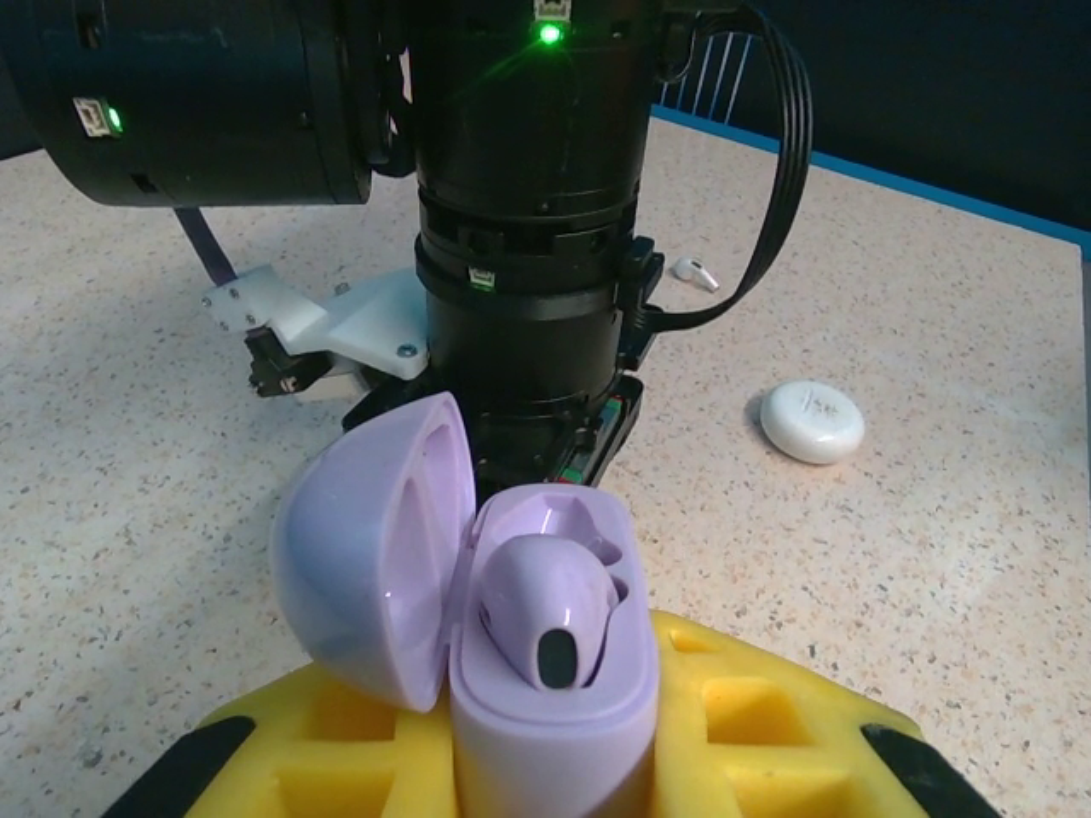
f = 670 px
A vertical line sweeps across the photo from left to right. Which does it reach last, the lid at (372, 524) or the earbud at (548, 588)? the earbud
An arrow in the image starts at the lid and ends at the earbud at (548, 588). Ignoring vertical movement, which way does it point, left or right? right
